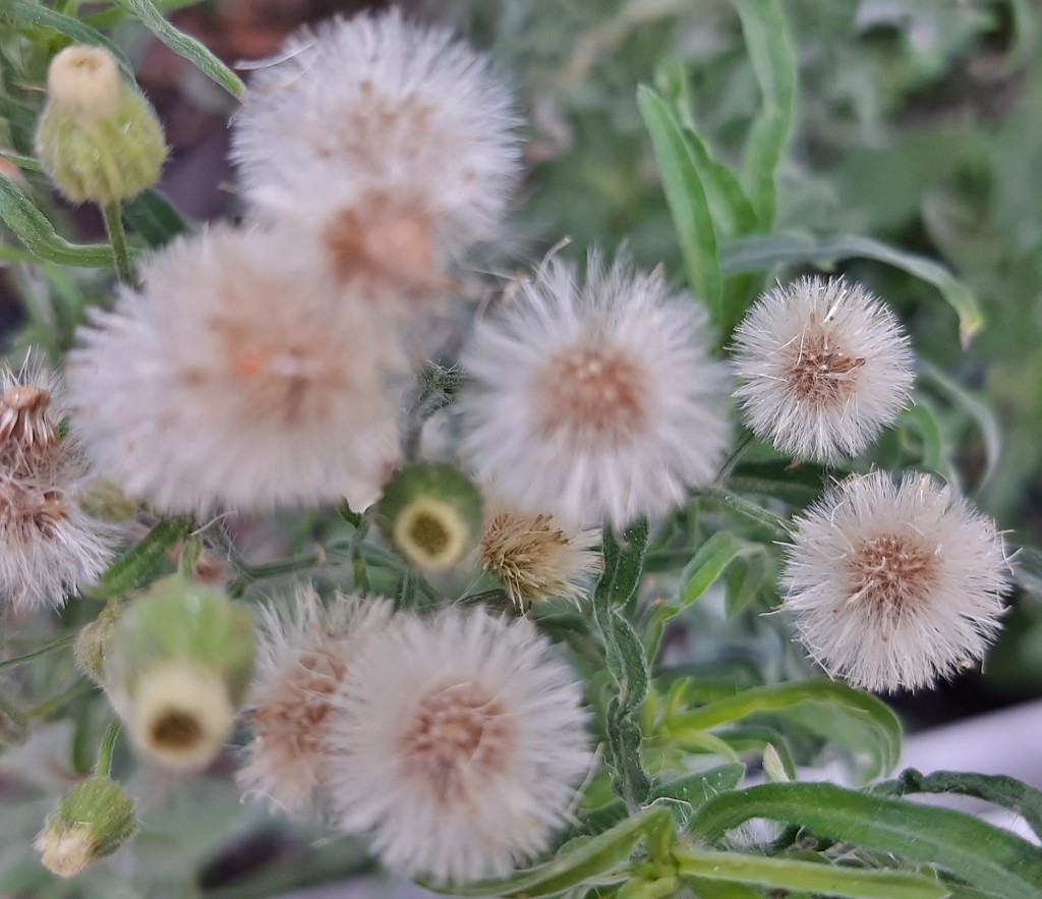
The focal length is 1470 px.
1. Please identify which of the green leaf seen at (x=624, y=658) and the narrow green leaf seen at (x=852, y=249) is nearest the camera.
the green leaf
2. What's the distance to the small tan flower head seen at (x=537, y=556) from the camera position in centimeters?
approx. 8.9 centimetres
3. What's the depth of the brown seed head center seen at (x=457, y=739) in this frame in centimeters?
approx. 8.2 centimetres
